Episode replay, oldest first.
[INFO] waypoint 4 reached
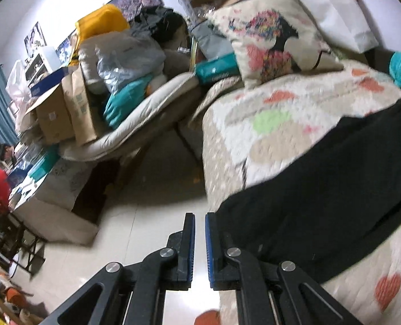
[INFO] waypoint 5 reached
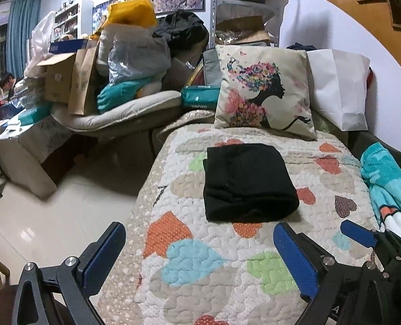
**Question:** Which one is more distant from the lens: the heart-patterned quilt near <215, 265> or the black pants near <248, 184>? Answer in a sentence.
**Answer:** The black pants are further.

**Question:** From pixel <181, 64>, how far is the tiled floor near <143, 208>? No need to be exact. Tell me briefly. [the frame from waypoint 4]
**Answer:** ~758 millimeters

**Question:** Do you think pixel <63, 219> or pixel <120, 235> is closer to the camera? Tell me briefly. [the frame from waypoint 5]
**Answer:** Pixel <120, 235>, it seems.

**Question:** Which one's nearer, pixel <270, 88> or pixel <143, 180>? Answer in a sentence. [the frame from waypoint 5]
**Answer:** Pixel <270, 88> is closer to the camera.

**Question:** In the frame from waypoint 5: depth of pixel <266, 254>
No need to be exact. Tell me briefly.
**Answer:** Approximately 247 millimeters.

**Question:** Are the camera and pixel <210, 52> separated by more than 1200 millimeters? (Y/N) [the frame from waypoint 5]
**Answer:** N.

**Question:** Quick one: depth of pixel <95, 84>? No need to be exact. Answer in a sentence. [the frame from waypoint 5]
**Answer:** Its depth is about 666 millimeters.

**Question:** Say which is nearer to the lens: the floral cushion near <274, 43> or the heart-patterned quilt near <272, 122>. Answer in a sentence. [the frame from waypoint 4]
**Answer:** That's the heart-patterned quilt.

